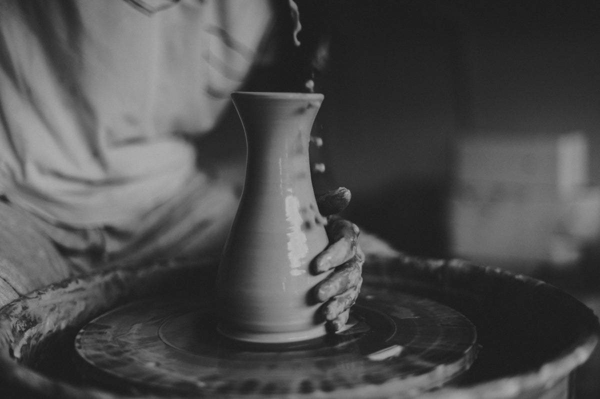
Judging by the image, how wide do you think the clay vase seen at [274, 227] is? about 0.073m
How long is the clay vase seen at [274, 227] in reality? about 0.198m
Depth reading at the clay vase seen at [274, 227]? about 0.694m
